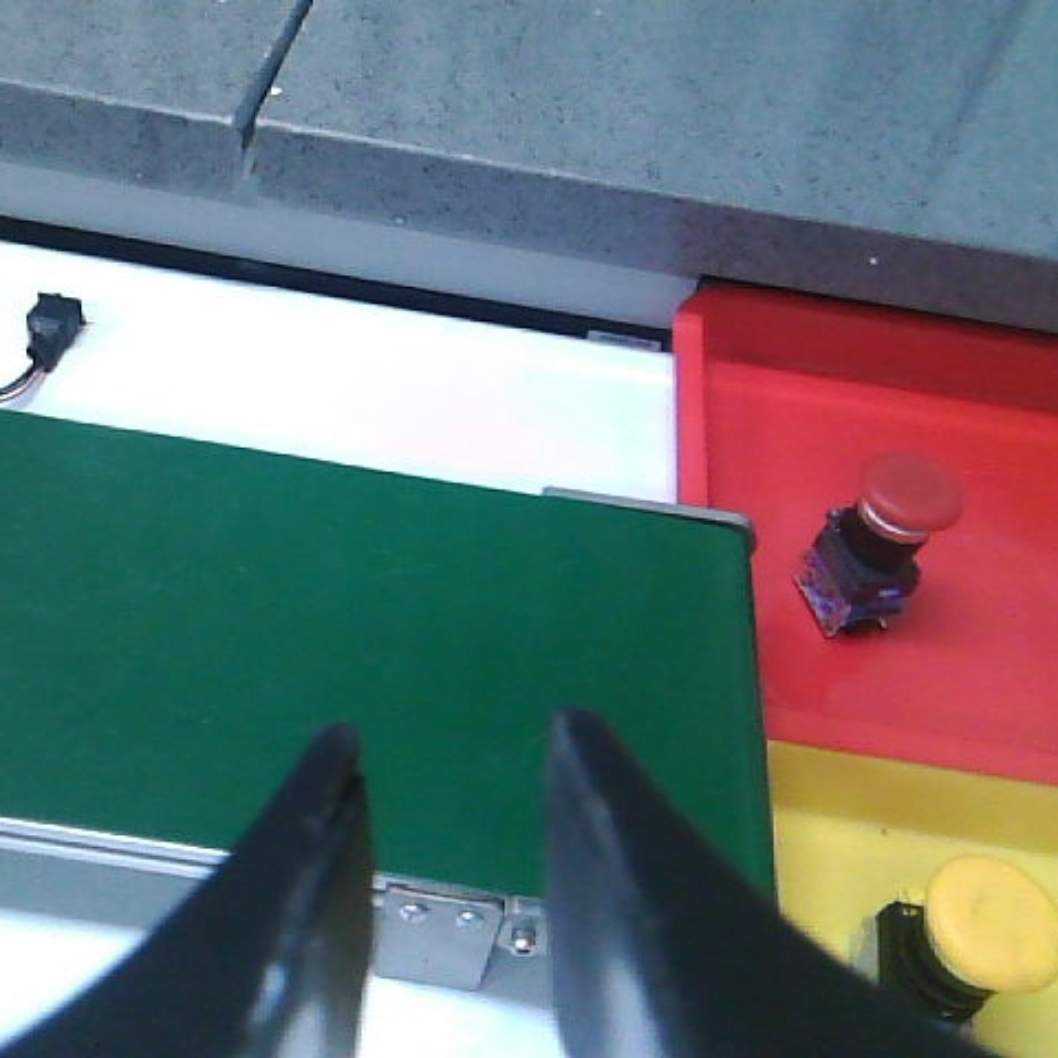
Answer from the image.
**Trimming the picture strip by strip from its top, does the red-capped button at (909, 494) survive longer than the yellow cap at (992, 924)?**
no

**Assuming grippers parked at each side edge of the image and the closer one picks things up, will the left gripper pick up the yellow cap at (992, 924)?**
no

